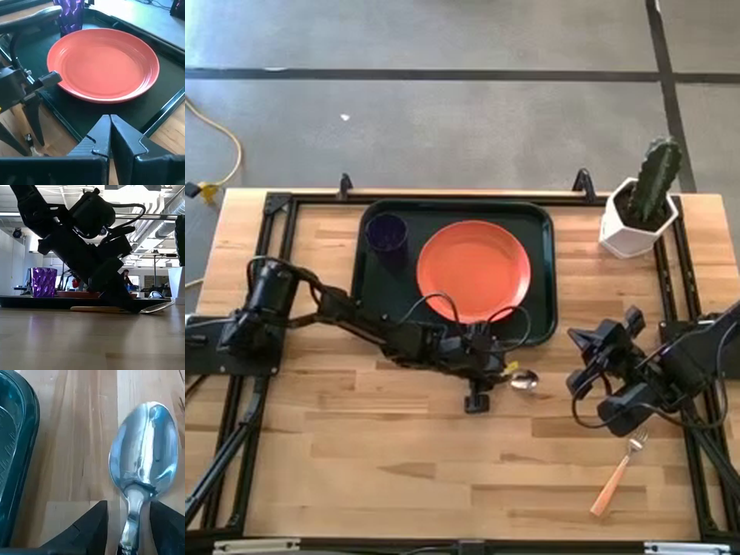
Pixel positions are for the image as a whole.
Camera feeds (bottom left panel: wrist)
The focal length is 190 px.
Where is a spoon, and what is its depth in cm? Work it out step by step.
Position in the image: (142, 464)
Edge pixels: (115, 484), (170, 484)
Size in pixels = 170 − 115 = 55 px
Real size ≈ 2.9 cm
Distance = focal length × real size ÷ size in pixels = 190 × 2.9 ÷ 55 = 10.0 cm
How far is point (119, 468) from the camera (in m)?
0.104
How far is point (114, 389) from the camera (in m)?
0.142
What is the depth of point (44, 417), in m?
0.130
